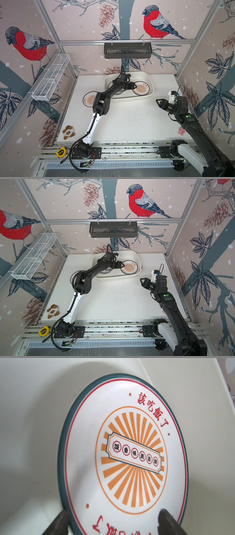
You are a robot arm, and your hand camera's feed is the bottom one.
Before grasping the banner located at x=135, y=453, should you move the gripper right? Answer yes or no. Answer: Yes
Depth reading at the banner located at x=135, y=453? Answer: 166 millimetres
